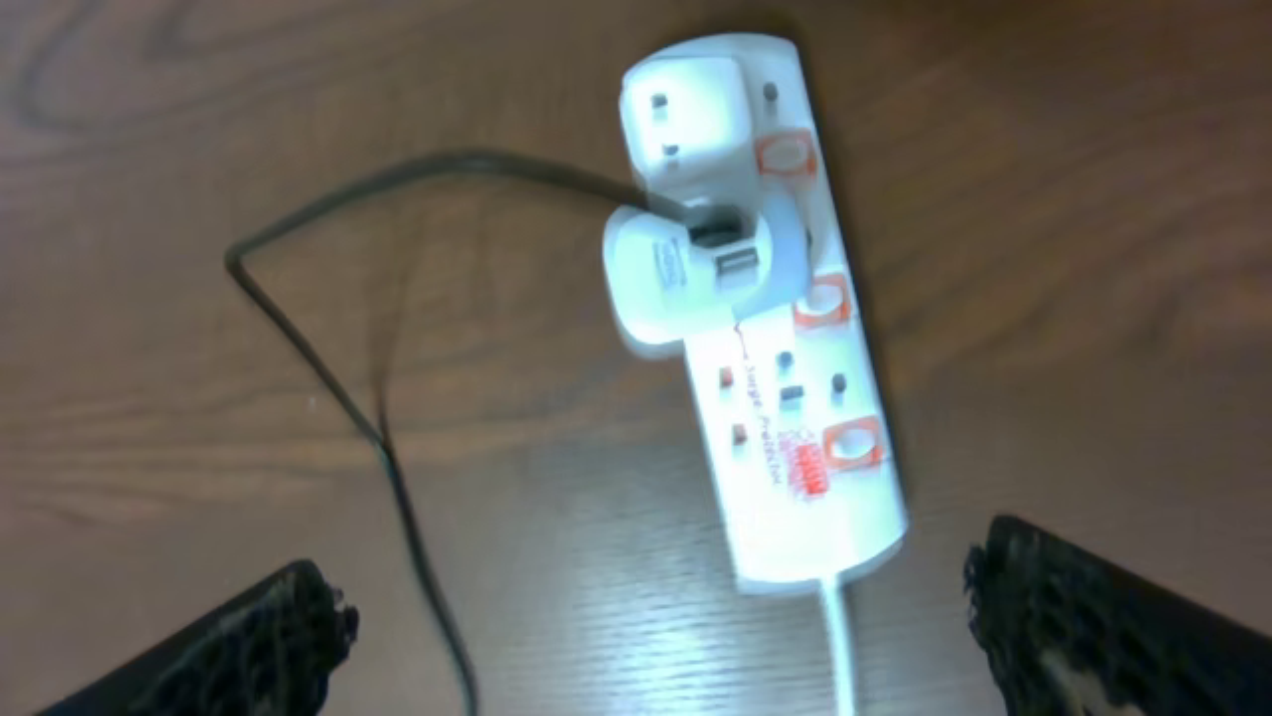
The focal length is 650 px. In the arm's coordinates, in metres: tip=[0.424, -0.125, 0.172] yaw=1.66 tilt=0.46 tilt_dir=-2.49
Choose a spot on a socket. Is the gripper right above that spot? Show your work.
Socket: pixel (786, 388)
Going straight down, the gripper lands at: (738, 431)
Error right in the picture ≈ 0.018 m
Error up in the picture ≈ 0.017 m
Picture right, in the arm's axes = (cos(yaw), sin(yaw)) = (cos(1.66), sin(1.66)) = (-0.089, 0.996)
Picture up, in the arm's axes = (-sin(yaw), cos(yaw)) = (-0.996, -0.089)
Move = error right × picture right + error up × picture up = 0.018 × (-0.089, 0.996) + 0.017 × (-0.996, -0.089) = (-0.019, 0.016) m
New position = tip + move = (0.424, -0.125) + (-0.019, 0.016) = (0.405, -0.109) m
Length of the move = √((-0.019)² + 0.016²) = 0.025 m
Lined up (within 0.02 m)? 0.025 ≥ 0.02, so no
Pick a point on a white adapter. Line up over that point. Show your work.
White adapter: pixel (696, 281)
Going straight down, the gripper lands at: (738, 431)
Error right in the picture ≈ -0.010 m
Error up in the picture ≈ 0.054 m
Picture right, in the arm's axes = (cos(yaw), sin(yaw)) = (cos(1.66), sin(1.66)) = (-0.089, 0.996)
Picture up, in the arm's axes = (-sin(yaw), cos(yaw)) = (-0.996, -0.089)
Move = error right × picture right + error up × picture up = -0.010 × (-0.089, 0.996) + 0.054 × (-0.996, -0.089) = (-0.053, -0.015) m
New position = tip + move = (0.424, -0.125) + (-0.053, -0.015) = (0.371, -0.140) m
Length of the move = √((-0.053)² + (-0.015)²) = 0.055 m
Lined up before moving (within 0.02 m)? 0.055 ≥ 0.02, so no
